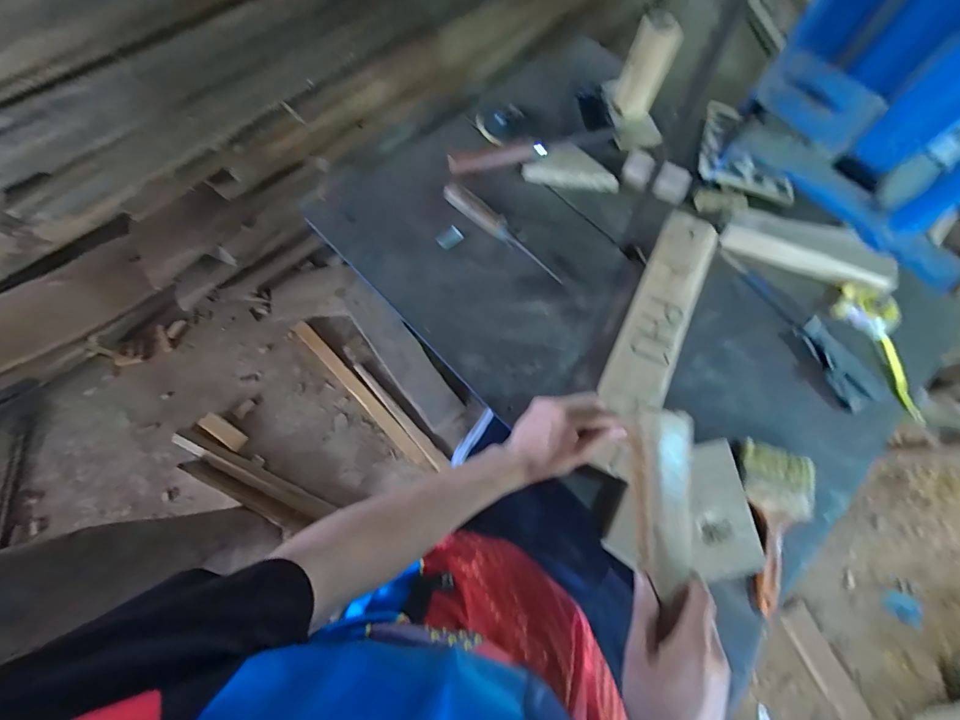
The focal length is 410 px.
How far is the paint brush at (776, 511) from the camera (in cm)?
50.0
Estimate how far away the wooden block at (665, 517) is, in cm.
39.7
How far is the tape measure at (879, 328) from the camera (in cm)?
58.4
